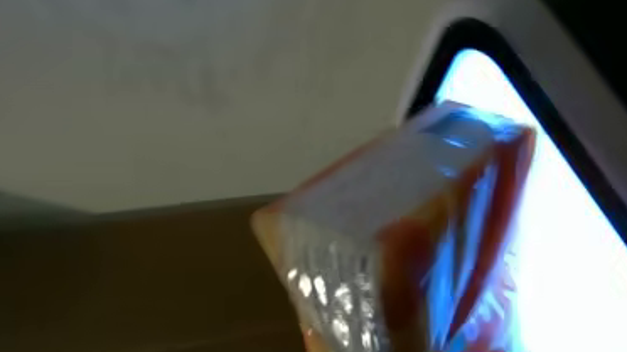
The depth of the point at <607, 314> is 3.8 inches.
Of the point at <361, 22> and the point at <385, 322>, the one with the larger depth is the point at <361, 22>.
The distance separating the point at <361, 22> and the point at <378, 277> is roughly 6.4 inches.
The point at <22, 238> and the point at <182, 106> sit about 23.4 inches from each other.
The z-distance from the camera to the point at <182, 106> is 12.7 inches.
